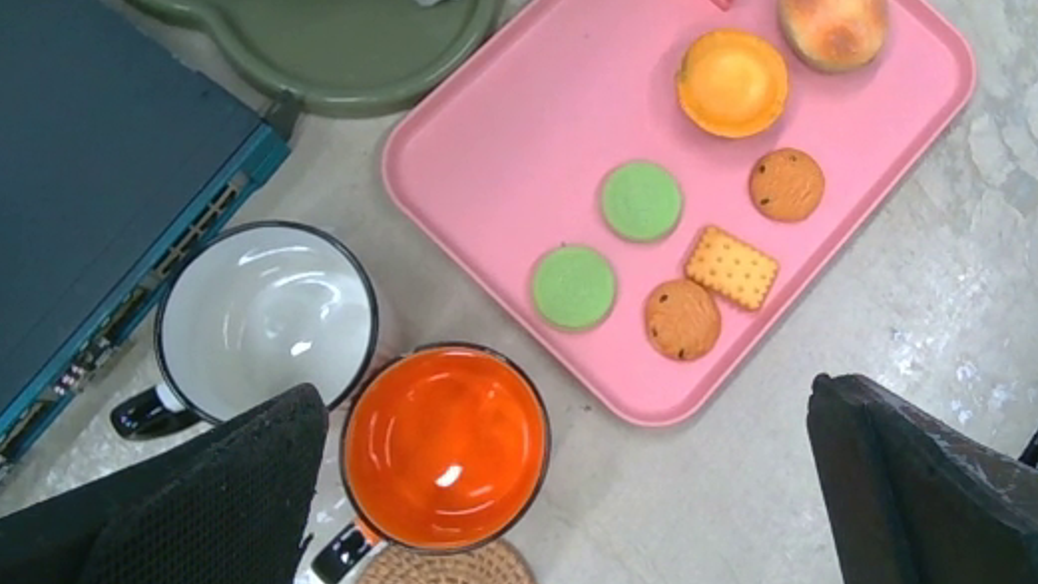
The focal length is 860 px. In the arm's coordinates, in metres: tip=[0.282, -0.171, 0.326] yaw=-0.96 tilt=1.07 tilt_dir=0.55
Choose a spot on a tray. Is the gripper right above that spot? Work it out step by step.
Tray: pixel (552, 108)
Going straight down, the gripper lands at: (549, 433)
Gap right in the image ≈ 0.001 m
Gap up in the image ≈ 0.180 m
Image right, in the arm's axes = (cos(yaw), sin(yaw)) = (cos(-0.96), sin(-0.96)) = (0.574, -0.819)
Image up, in the arm's axes = (-sin(yaw), cos(yaw)) = (0.819, 0.574)
Move = gap right * image right + gap up * image up = 0.001 * (0.574, -0.819) + 0.180 * (0.819, 0.574) = (0.148, 0.103) m
Target = tip + move = (0.282, -0.171) + (0.148, 0.103) = (0.430, -0.068) m
Length of the move = sqrt(0.148^2 + 0.103^2) = 0.180 m
Lined up (within 0.02 m)? 0.180 >= 0.02, so no
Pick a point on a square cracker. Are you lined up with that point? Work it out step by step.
Square cracker: pixel (728, 264)
Going straight down, the gripper lands at: (549, 433)
Gap right in the image ≈ 0.097 m
Gap up in the image ≈ 0.093 m
Image right, in the arm's axes = (cos(yaw), sin(yaw)) = (cos(-0.96), sin(-0.96)) = (0.574, -0.819)
Image up, in the arm's axes = (-sin(yaw), cos(yaw)) = (0.819, 0.574)
Move = gap right * image right + gap up * image up = 0.097 * (0.574, -0.819) + 0.093 * (0.819, 0.574) = (0.132, -0.026) m
Target = tip + move = (0.282, -0.171) + (0.132, -0.026) = (0.414, -0.197) m
Length of the move = sqrt(0.132^2 + (-0.026)^2) = 0.135 m
Lined up (within 0.02 m)? 0.135 >= 0.02, so no
